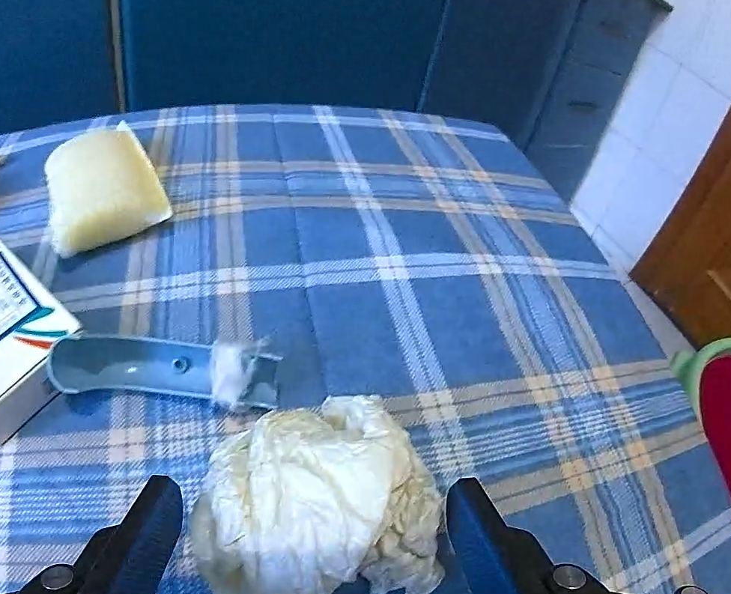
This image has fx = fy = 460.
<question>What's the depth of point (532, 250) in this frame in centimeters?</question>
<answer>Point (532, 250) is at a depth of 23.8cm.</answer>
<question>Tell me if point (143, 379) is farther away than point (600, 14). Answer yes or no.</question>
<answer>No.</answer>
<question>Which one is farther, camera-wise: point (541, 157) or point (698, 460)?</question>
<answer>Comparing point (541, 157) with point (698, 460), the object at greater depth is point (541, 157).</answer>
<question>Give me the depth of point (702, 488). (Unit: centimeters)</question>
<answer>Looking through the camera, point (702, 488) is about 15.7cm away.</answer>
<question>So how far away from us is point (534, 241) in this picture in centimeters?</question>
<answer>Point (534, 241) lies at roughly 24.6cm from the camera.</answer>
